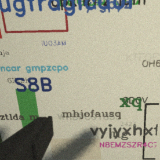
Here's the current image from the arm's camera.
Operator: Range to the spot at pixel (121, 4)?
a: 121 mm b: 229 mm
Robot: a
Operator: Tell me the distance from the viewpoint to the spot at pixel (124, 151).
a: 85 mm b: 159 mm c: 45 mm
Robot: b
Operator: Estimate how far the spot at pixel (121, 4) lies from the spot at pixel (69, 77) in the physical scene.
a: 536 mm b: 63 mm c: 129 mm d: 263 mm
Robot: b
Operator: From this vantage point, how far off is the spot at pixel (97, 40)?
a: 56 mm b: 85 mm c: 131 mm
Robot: c
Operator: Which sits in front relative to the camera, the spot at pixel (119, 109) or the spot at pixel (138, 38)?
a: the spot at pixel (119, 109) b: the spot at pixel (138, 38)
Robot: b
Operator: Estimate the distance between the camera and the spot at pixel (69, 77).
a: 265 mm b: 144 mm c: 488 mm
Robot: b
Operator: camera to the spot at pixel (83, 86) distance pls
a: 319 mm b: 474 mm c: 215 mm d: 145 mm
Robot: d
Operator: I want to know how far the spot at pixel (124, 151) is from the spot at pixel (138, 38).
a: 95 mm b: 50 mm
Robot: a
